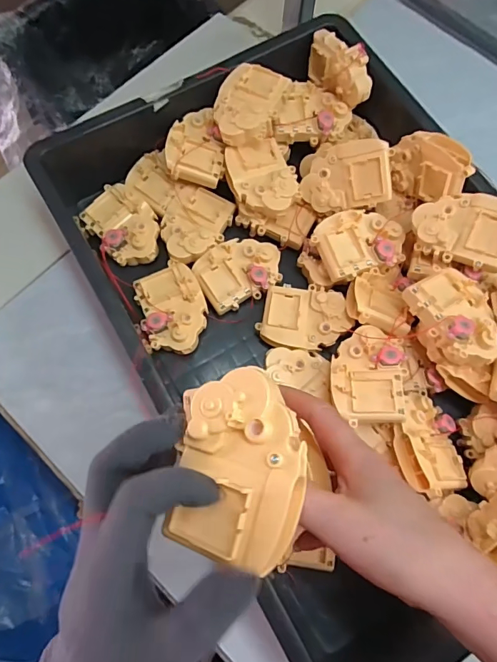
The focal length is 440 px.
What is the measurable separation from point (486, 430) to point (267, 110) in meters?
0.408

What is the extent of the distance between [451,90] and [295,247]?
38.3 cm

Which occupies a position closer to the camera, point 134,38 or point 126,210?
point 126,210

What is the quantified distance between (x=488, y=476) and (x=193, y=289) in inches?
13.56

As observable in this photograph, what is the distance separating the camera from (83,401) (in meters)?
0.474

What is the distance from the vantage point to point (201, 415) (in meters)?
0.235

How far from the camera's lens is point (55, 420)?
1.521ft

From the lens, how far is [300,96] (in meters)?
0.519

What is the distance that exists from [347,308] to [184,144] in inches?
10.22

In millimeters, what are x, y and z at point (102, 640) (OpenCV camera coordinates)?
(-65, 138, 194)

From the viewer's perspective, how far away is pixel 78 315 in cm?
49.6

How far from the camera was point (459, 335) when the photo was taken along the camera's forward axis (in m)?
0.398

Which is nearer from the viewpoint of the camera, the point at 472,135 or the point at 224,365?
the point at 224,365

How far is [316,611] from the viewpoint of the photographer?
425 mm

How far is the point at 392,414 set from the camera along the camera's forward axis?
41.1 centimetres

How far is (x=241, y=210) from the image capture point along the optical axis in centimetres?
50.4

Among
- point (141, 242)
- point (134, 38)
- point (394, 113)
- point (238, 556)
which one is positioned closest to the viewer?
point (238, 556)

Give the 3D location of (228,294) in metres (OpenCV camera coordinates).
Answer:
(-0.022, -0.040, 0.484)

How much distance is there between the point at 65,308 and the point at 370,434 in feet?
1.196

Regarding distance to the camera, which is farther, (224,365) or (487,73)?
(487,73)

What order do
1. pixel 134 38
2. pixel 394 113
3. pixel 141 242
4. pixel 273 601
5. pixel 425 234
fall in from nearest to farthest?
pixel 273 601 → pixel 425 234 → pixel 141 242 → pixel 394 113 → pixel 134 38

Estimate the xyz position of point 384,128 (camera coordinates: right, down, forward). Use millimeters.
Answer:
(174, -259, 556)

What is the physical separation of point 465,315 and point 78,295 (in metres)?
0.414
